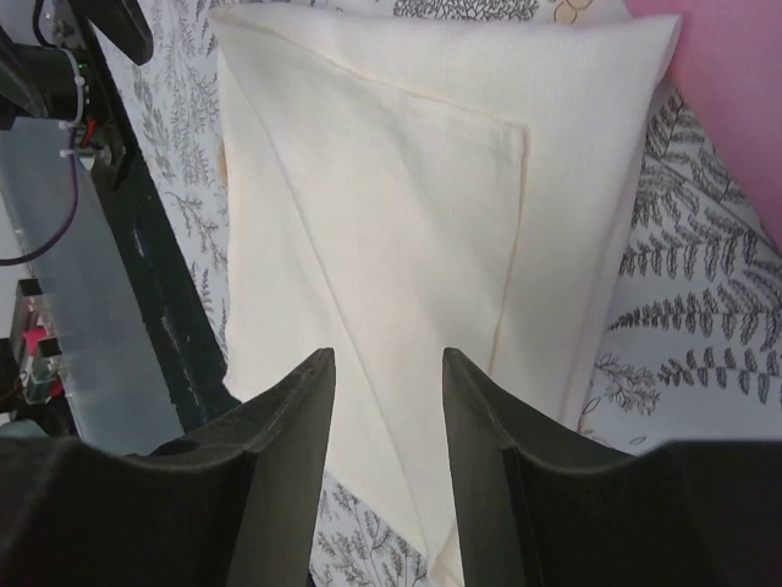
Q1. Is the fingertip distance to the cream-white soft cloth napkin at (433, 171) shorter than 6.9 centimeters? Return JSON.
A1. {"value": false}

